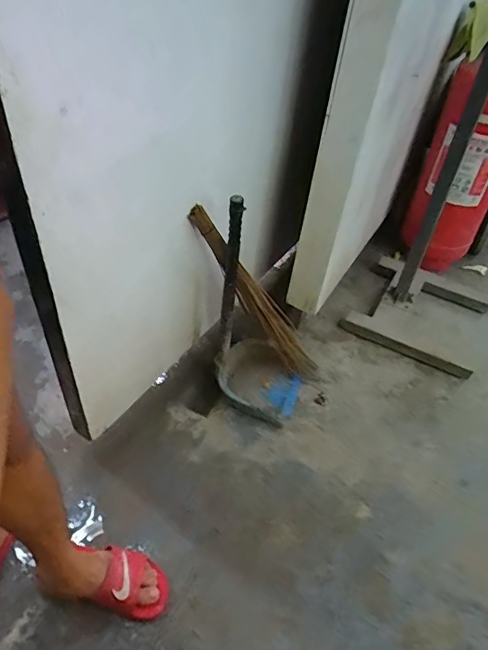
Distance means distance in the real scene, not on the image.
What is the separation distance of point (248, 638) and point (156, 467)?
0.414 meters

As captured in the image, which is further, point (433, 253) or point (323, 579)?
point (433, 253)

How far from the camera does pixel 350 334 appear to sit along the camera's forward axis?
1.508 metres

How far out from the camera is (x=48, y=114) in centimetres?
116.4

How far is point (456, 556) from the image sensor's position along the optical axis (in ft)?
3.352

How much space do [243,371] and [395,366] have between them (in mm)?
454

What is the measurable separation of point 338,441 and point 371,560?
0.293 meters

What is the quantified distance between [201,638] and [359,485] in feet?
1.583

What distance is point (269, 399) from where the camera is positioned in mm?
1287

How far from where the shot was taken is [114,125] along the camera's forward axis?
3.723 ft

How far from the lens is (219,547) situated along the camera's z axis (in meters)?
1.046

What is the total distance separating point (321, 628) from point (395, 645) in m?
0.142

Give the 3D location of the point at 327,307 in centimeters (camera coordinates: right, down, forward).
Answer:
(28.9, -6.0, 163.4)

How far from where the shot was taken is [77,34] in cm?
115.1

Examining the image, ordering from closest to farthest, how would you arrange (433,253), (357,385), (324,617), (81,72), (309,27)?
(324,617)
(309,27)
(81,72)
(357,385)
(433,253)

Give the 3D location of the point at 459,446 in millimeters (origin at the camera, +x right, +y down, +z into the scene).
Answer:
(560, 316, 1227)

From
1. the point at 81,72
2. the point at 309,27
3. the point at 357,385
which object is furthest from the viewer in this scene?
the point at 357,385

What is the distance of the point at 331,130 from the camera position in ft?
3.736

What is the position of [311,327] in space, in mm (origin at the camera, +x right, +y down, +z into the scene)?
(231, 10, 1620)

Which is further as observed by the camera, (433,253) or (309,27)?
(433,253)

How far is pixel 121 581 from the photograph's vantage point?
0.905 meters

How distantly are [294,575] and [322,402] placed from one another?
0.458 m
